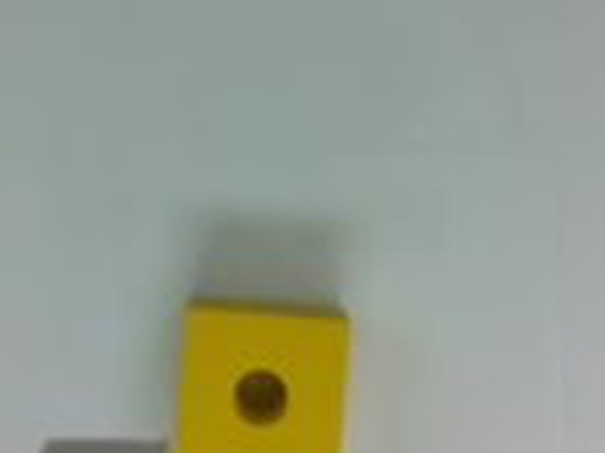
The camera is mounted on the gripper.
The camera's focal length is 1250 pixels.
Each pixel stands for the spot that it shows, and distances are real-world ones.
<question>Give me the direct distance from the spot at x=267, y=63 to the spot at x=574, y=332.</question>
<answer>5.0 in</answer>
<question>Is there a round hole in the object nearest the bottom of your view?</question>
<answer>Yes, there is.</answer>
<question>Not the pixel distance, the real one: how far is the spot at x=149, y=263 from the yellow cube @ x=263, y=393?</question>
<answer>2.1 in</answer>
<question>distance between the spot at x=443, y=344 and the spot at x=296, y=169?</question>
<answer>2.8 in</answer>
<question>Give an estimate of the distance between the spot at x=275, y=104 and the spot at x=374, y=442.</question>
<answer>4.3 in</answer>
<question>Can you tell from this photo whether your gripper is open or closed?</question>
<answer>No, it can't be determined.</answer>
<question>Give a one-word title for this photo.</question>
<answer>Block</answer>
